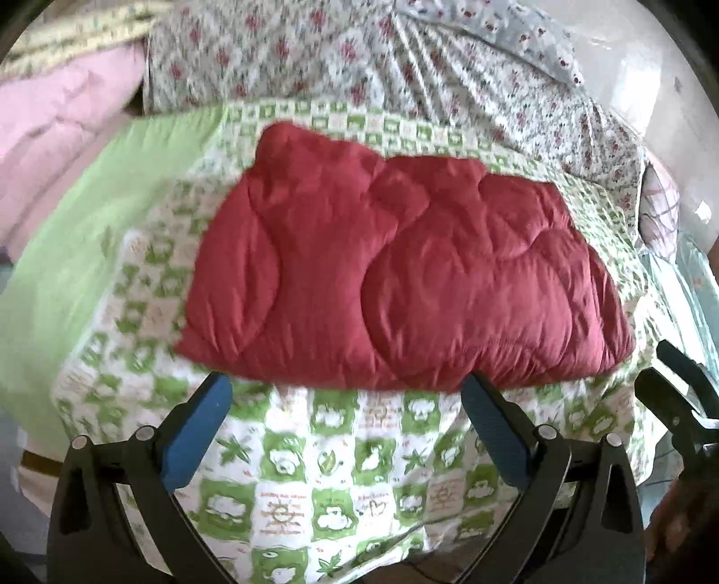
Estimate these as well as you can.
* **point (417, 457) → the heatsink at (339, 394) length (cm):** Not in the image
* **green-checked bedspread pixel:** (314, 476)
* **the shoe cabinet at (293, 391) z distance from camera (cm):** Not visible
